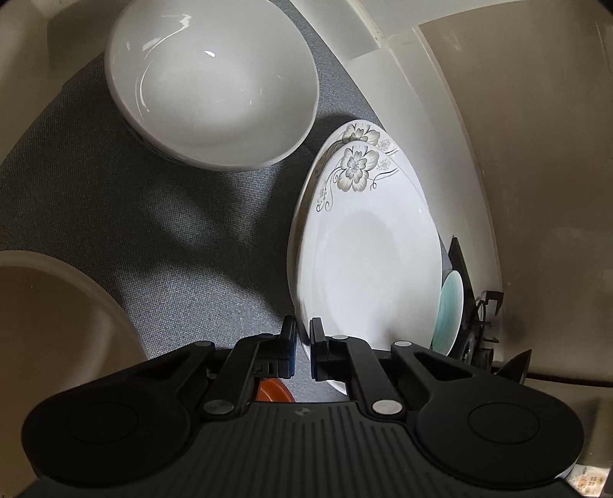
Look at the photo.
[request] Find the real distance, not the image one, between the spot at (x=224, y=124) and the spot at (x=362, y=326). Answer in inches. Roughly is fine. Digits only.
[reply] 7
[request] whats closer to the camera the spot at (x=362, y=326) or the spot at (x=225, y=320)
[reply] spot at (x=225, y=320)
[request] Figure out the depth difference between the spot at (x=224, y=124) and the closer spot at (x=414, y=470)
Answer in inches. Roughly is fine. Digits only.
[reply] 4
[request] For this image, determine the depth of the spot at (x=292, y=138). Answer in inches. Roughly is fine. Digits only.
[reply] 5
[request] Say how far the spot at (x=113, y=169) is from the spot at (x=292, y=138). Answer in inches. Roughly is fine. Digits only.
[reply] 4
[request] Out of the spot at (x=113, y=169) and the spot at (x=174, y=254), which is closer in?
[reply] spot at (x=113, y=169)
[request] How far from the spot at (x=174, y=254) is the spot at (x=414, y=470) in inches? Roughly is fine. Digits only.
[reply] 6
